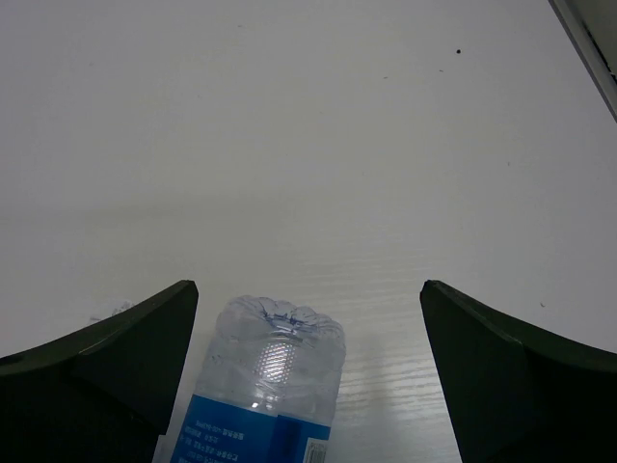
Query: I'd like the distance from the camera to the spot at pixel (551, 325). Reply in plain English.
Result: I'd estimate 0.214 metres.
Query: Range to the spot at pixel (145, 94)? Reply in plain English.
Result: About 0.286 metres.
Query: Please report the distance between the lens and the spot at pixel (96, 165). Reply in plain English.
Result: 0.258 metres, roughly.
